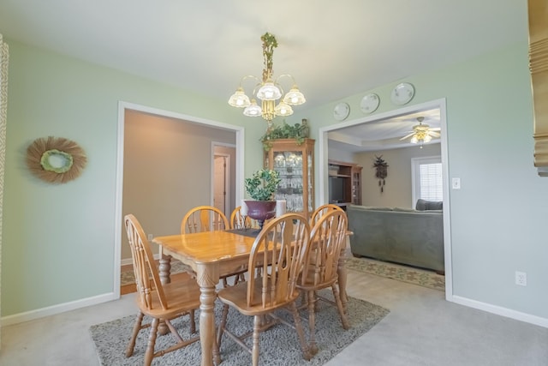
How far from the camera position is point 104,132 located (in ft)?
8.80

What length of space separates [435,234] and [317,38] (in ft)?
9.38

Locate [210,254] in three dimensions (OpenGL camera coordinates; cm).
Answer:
(-39, -43, -156)

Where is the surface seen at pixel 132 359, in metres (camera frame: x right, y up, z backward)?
(-0.92, -1.14, -1.66)

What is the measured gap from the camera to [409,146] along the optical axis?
22.5 ft

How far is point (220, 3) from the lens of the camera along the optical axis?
71.1 inches

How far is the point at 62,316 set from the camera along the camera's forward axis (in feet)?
7.54

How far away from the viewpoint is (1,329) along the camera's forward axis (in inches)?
82.9

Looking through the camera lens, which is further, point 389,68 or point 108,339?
point 389,68

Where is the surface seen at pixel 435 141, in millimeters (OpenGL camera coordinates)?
(3889, 1011, -6191)

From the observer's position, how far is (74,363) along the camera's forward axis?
5.37 feet

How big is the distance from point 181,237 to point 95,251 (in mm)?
1145

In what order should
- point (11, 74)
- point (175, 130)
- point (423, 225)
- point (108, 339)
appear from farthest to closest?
1. point (175, 130)
2. point (423, 225)
3. point (11, 74)
4. point (108, 339)

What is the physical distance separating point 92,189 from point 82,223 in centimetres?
34

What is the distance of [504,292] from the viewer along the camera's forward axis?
233 centimetres

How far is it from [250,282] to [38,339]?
5.96 ft

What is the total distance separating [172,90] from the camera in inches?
125

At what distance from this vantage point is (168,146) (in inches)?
173

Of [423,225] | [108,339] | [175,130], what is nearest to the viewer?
[108,339]

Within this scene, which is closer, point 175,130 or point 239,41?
point 239,41

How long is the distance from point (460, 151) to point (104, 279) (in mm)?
3854

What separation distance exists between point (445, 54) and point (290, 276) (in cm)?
255
